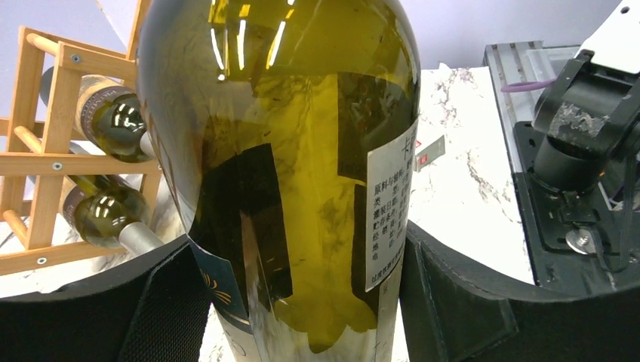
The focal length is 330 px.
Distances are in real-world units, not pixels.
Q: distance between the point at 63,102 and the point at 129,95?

The point at 129,95 lies at a distance from the point at 63,102 of about 56 mm.

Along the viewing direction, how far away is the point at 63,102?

The distance from the camera to the point at 63,102 is 308 mm.

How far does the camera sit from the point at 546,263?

The point at 546,263 appears at a camera distance of 329 mm.

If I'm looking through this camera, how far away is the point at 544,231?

Looking through the camera, the point at 544,231 is about 343 mm away.

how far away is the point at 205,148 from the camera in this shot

The distance from the camera to the point at 205,148 is 70 mm.

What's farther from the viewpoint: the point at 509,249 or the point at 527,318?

Of the point at 509,249 and the point at 527,318, the more remote from the camera is the point at 509,249.

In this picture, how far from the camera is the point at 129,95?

Along the camera's viewing axis, the point at 129,95 is 334 mm out.

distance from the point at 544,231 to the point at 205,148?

The point at 544,231 and the point at 205,148 sit about 381 mm from each other.

